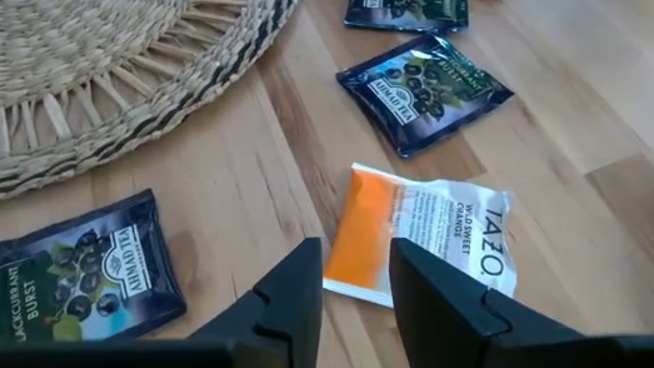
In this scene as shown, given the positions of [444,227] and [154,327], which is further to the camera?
[444,227]

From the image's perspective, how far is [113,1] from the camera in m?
0.258

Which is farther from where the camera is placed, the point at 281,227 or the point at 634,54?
the point at 634,54

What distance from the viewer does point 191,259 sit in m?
0.182

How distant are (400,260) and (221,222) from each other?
0.117 meters

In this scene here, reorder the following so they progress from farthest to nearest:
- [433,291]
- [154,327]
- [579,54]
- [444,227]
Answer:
[579,54]
[444,227]
[154,327]
[433,291]

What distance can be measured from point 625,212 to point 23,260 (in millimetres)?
279

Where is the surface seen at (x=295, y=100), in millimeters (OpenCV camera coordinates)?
(-17, -46, 226)

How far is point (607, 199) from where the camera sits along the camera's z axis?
0.650 feet

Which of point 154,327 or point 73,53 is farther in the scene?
point 73,53

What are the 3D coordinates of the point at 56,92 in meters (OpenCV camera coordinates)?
(-0.150, -0.051, 0.223)

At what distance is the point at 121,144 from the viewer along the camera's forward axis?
0.201 m

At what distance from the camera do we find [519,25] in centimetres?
25.7

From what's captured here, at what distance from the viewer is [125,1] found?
0.258 meters

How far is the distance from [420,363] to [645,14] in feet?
0.984

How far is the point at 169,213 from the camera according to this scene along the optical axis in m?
0.192

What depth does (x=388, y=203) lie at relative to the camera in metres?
0.191

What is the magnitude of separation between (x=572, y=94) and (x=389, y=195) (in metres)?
0.129

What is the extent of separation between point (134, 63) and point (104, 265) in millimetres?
123

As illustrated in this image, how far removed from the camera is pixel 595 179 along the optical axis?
0.668 feet

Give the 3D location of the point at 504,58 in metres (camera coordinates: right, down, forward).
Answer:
(0.106, -0.075, 0.243)

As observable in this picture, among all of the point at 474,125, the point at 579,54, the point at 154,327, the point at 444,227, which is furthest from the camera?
the point at 579,54

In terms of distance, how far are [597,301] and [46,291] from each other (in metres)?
0.235
